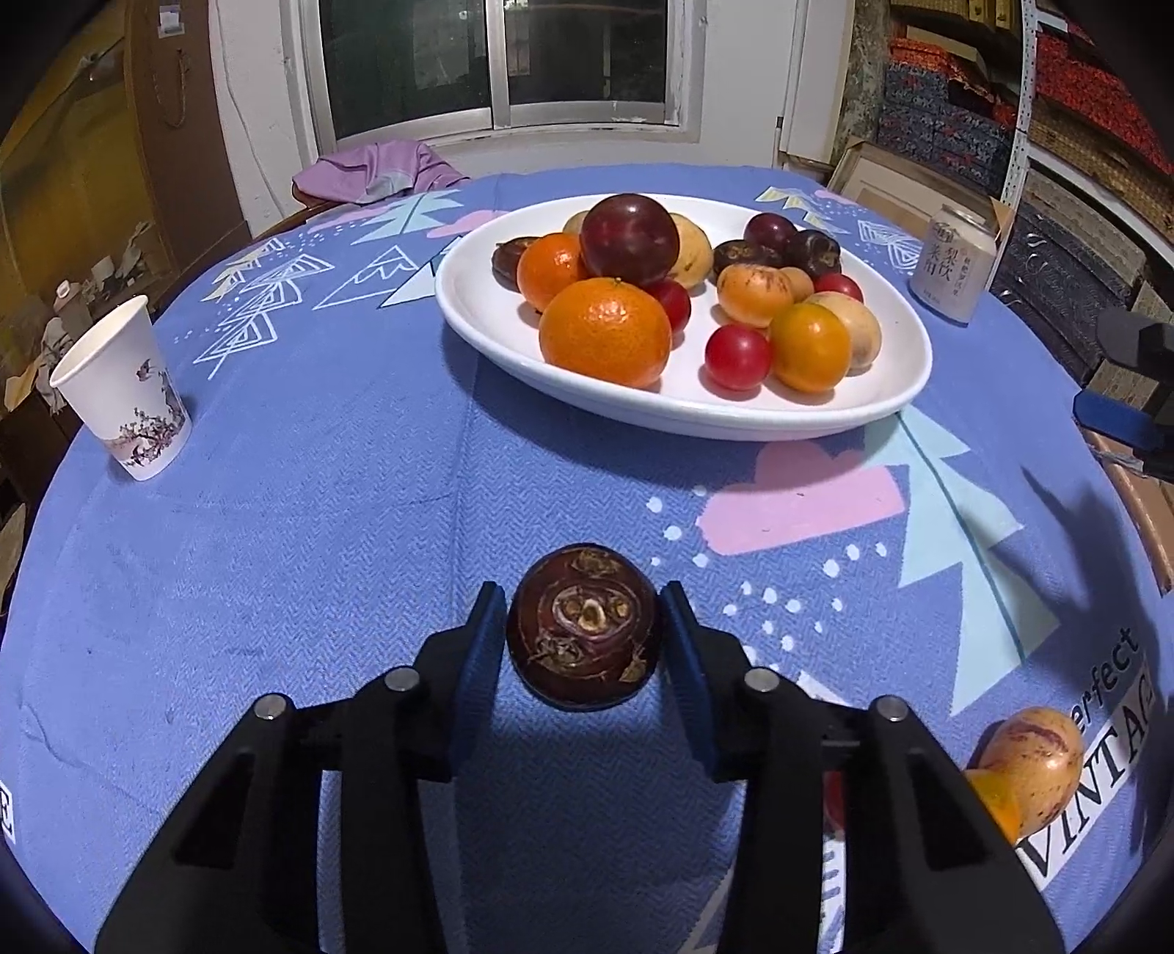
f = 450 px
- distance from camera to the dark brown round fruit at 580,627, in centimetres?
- 10.1 centimetres
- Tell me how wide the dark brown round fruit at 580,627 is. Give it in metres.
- 0.037 metres
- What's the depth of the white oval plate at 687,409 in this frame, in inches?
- 4.9 inches
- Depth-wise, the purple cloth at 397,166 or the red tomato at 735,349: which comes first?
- The red tomato
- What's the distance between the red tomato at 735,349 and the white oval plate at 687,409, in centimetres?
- 5.3 centimetres
